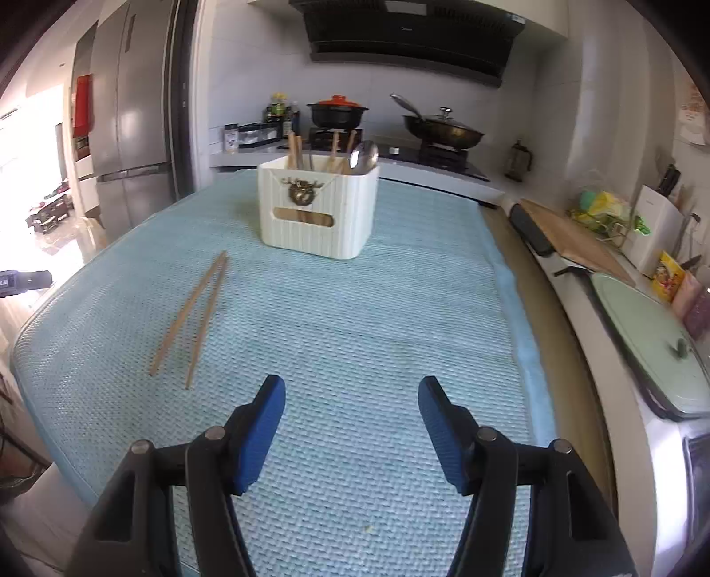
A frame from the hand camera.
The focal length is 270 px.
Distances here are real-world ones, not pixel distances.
the point at 319,481 to the point at 191,126 dist - 105.0 centimeters.
depth at the point at 367,122 - 110.3 centimeters.
the point at 319,481 or the point at 300,257 farther away - The point at 300,257.
farther from viewpoint the point at 191,126 vs the point at 215,177 - The point at 215,177.
the point at 551,232 vs the point at 467,116 farther - The point at 467,116.
direct distance the point at 467,116–the point at 367,122 - 48.6 centimeters.
